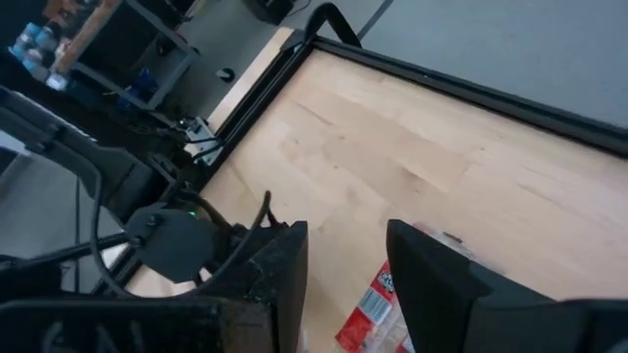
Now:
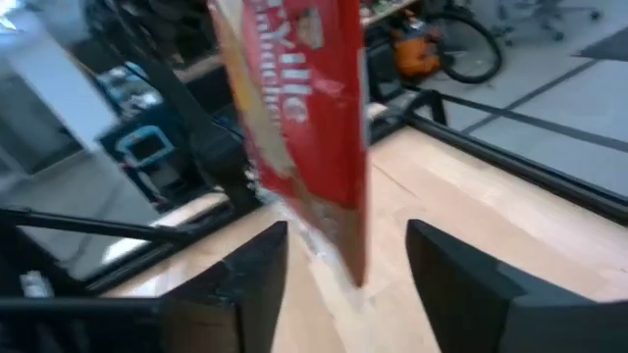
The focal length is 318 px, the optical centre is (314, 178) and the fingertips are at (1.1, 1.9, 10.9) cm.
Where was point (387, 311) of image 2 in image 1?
[334, 235]
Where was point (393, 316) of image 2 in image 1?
[338, 238]
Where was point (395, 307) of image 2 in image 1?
[339, 231]
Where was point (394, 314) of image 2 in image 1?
[339, 236]
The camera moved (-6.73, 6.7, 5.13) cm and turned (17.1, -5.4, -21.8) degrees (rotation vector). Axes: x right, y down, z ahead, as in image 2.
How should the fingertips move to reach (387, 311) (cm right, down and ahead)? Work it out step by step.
In image 1: (334, 235)
Lens distortion: small
Without the rotation = (334, 235) rotated by (-17.1, 5.4, 21.8) degrees = (323, 350)
Parallax in x = 323 - 387 = -64 px
Pixels from centre = 323 - 314 = 9 px
Depth = (focal length · move right - pixels from centre · move ahead) / parallax = (318 · (-6.73) - 9 · 5.13) / (-64) = (-2140.14 - 46.17) / (-64) = -2186.31 / (-64) = 34.2 cm
Right of the camera = (x - centre x) · depth / focal length = (387 - 314) · 34.2 / 318 = 7.9 cm
Down from the camera = (y - centre y) · depth / focal length = (311 - 178) · 34.2 / 318 = 14.3 cm
From the fingertips = (right, down, depth) - fingertips = (7.9, 14.3, 34.2) - (1.1, 1.9, 10.9) = (6.8, 12.4, 23.3) cm
Between the fingers? no
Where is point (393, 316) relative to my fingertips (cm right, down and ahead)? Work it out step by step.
In image 1: (338, 238)
Lens distortion: small
Without the rotation = (338, 238) rotated by (-17.1, 5.4, 21.8) degrees = (326, 356)
Parallax in x = 326 - 393 = -67 px
Pixels from centre = 326 - 314 = 12 px
Depth = (focal length · move right - pixels from centre · move ahead) / parallax = (318 · (-6.73) - 12 · 5.13) / (-67) = (-2140.14 - 61.56) / (-67) = -2201.7 / (-67) = 32.9 cm
Right of the camera = (x - centre x) · depth / focal length = (393 - 314) · 32.9 / 318 = 8.2 cm
Down from the camera = (y - centre y) · depth / focal length = (316 - 178) · 32.9 / 318 = 14.3 cm
From the fingertips = (right, down, depth) - fingertips = (8.2, 14.3, 32.9) - (1.1, 1.9, 10.9) = (7.1, 12.4, 22.0) cm
Between the fingers? no
